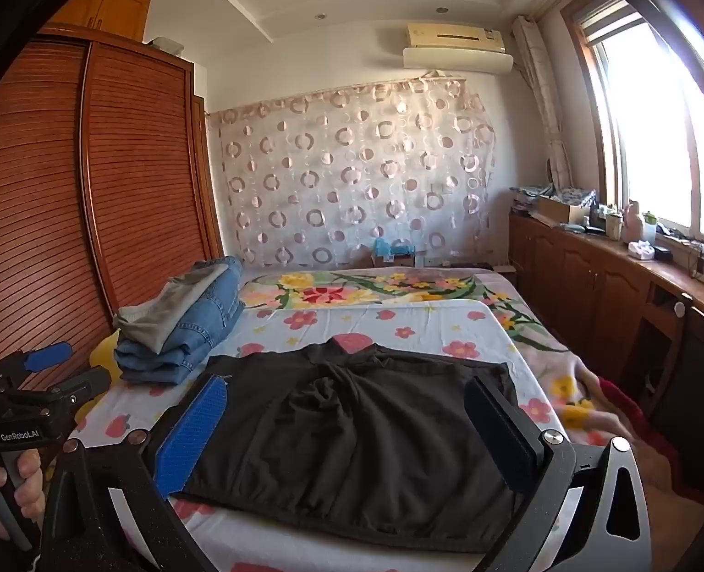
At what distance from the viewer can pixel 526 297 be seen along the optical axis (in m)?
1.850

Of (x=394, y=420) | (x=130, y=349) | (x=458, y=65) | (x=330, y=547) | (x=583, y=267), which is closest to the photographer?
(x=330, y=547)

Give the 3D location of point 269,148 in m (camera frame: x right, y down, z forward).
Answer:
(-0.635, -1.082, 2.066)

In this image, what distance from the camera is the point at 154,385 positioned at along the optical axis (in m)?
0.369

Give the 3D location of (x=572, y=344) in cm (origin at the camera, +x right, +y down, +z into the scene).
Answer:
(125.7, 31.2, 130.4)

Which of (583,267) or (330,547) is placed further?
(583,267)

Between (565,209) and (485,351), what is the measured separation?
5.219 ft

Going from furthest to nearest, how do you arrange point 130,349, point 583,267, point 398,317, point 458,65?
1. point 458,65
2. point 583,267
3. point 398,317
4. point 130,349

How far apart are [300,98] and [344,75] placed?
1.264 feet

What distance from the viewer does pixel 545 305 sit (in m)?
1.611

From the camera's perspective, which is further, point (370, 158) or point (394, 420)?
point (370, 158)

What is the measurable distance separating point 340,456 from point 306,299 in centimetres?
108.9

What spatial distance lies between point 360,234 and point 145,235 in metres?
1.551

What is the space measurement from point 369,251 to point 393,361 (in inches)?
75.21

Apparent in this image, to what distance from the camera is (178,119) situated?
1098 millimetres

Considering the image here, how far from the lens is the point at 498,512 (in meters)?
0.162

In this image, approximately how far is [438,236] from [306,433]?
6.755 feet

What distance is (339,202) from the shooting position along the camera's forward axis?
216.6cm

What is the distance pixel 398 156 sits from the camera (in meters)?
2.010

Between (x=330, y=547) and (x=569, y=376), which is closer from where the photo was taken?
(x=330, y=547)

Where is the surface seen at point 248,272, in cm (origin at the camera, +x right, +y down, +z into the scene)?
(-87.7, -11.7, 241.3)

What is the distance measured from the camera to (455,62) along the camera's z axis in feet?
5.178

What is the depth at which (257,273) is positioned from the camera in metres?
2.406
